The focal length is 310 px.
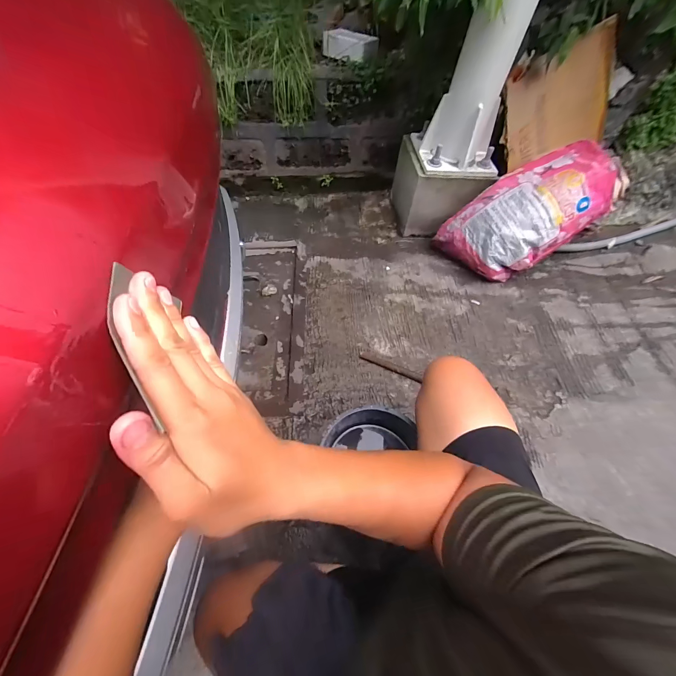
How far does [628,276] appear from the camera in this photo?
1359 mm

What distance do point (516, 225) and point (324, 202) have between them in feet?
3.06

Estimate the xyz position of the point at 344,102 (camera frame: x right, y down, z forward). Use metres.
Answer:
(0.028, -1.000, 1.324)

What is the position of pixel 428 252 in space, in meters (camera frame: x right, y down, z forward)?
(0.417, -0.391, 1.433)

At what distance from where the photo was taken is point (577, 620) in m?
0.15

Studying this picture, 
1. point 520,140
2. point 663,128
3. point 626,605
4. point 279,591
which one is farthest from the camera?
point 663,128

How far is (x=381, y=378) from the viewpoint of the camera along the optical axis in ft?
3.52

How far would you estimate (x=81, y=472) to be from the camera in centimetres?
17.2

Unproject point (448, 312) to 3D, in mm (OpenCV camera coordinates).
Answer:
(431, -99, 1218)

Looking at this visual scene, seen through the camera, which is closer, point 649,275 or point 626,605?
point 626,605

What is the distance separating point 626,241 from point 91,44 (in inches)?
76.42

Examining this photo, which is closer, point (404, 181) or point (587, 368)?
point (587, 368)

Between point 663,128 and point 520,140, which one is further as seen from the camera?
point 663,128

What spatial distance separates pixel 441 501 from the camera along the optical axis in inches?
11.37

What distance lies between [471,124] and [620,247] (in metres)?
0.95

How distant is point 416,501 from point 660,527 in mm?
1091

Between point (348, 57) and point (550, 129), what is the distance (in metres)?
0.95

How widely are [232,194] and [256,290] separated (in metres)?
0.66

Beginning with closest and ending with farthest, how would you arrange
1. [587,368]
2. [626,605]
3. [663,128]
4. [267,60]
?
[626,605] < [587,368] < [267,60] < [663,128]

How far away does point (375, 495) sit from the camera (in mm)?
269

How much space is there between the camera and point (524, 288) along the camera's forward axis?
1286 millimetres

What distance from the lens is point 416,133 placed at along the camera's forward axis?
1352 millimetres

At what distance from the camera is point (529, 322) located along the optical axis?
3.893 ft
